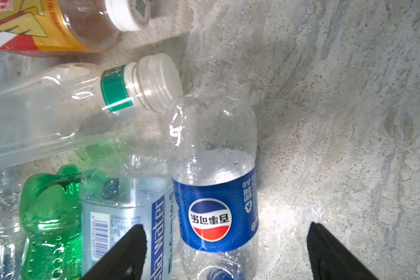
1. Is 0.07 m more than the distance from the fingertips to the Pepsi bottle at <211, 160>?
yes
